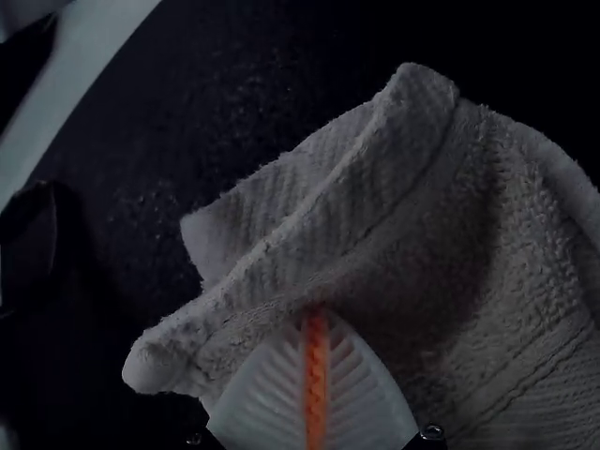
Which one is farther, camera-wise: the surface at 465,324 or the surface at 197,139? Reply in plain English.
Answer: That would be the surface at 197,139.
What distance is the towel near 441,215 from the camera at? (in millimeters) A rough figure will do. Reply in plain English.
Answer: 124 millimeters or so.
How far back from the lens is the surface at 283,378? (in millimeters) A rough figure will do. Reply in plain English.
Answer: 113 millimeters from the camera.
How far does the surface at 67,144 lie from the point of view of this shot? (in millimeters) A rough figure will do. Reply in plain English.
Answer: I'd estimate 357 millimeters.
Would the surface at 472,285 be more than 78 millimeters from the camera in this shot? Return a boolean.
Answer: true
Who's closer to the camera, the surface at 457,345 or the surface at 147,203? Reply in plain English.
Answer: That would be the surface at 457,345.
